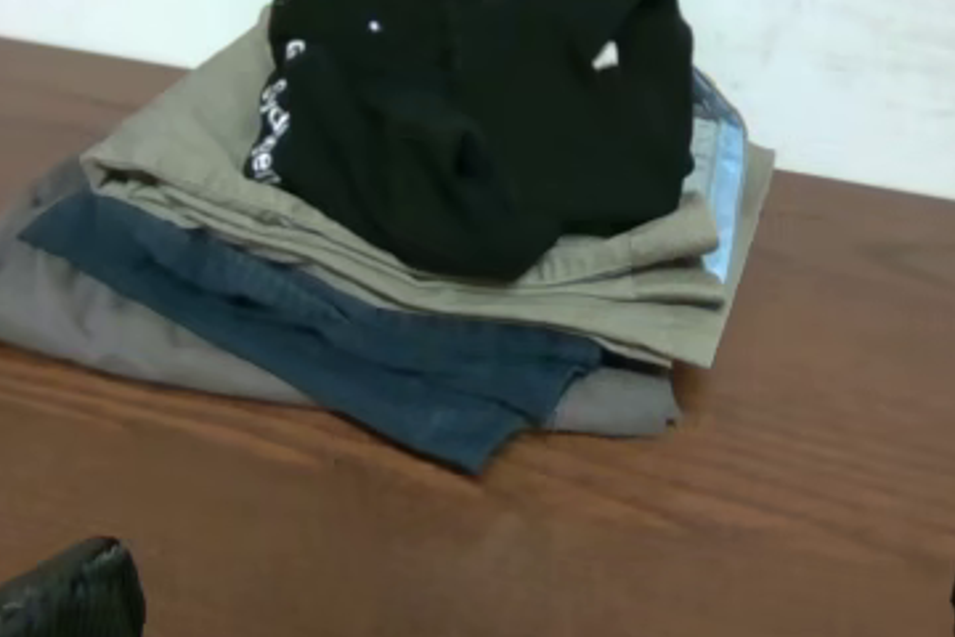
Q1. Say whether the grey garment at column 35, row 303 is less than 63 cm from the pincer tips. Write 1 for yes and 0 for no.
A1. 1

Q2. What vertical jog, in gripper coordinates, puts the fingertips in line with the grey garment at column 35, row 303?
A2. 8.8 cm down

